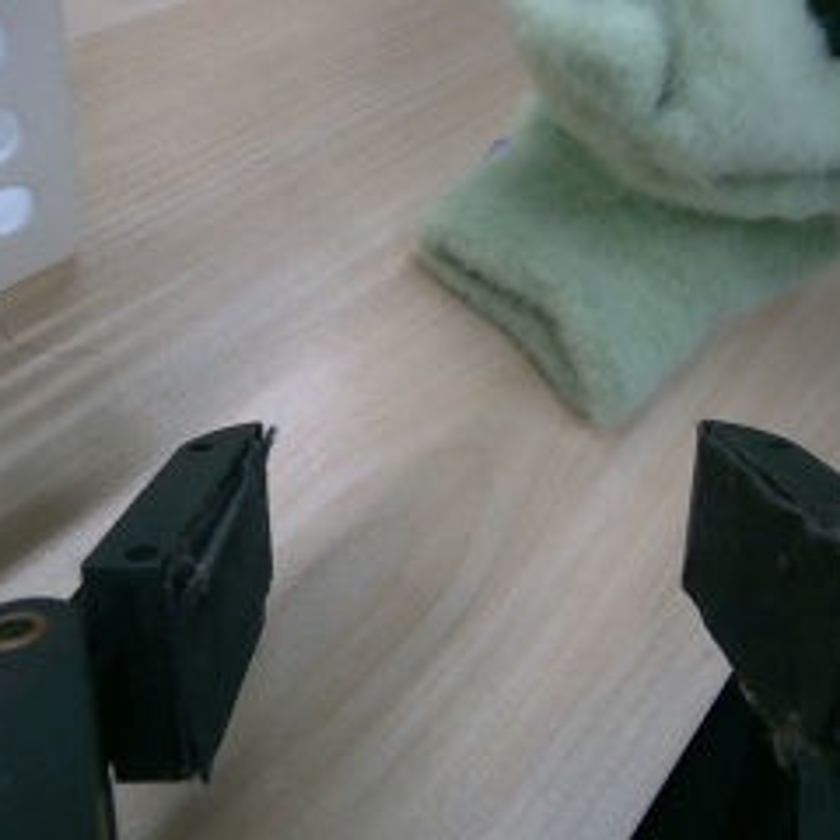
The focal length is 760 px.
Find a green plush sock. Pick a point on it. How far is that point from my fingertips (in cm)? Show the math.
Where the fingertips would meet: at (488, 470), depth ≈ 11.4 cm
Green plush sock: at (607, 271), depth ≈ 16.4 cm
Forward = object depth - fingertip depth = 16.4 - 11.4 = 5.0 cm
Right of the fingertips ≈ 3.0 cm
Down from the fingertips ≈ -4.0 cm
Distance = √(forward² + right² + down²) = √(5.0² + 3.0² + (-4.0)²) = 7.1 cm
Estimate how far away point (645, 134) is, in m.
0.123
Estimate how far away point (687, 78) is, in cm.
11.8
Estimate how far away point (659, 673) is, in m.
0.139
